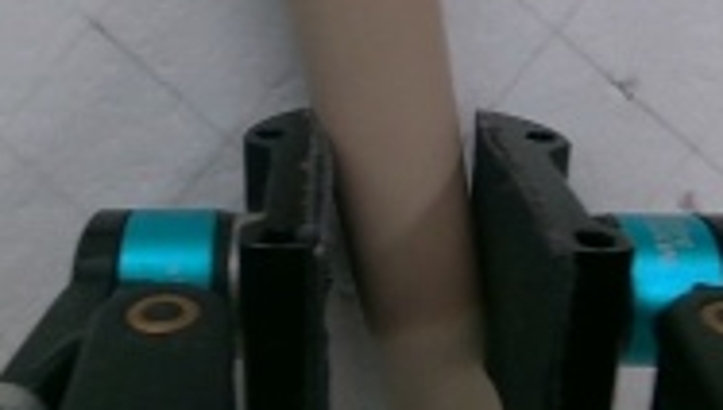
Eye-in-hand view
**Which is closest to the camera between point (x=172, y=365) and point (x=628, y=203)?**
point (x=172, y=365)

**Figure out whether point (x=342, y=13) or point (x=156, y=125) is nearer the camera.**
point (x=342, y=13)

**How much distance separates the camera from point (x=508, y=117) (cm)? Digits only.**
10.2

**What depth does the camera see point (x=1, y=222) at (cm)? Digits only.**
10.7

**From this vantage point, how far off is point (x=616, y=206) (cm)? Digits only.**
11.2

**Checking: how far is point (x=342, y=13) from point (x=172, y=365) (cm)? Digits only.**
4.1

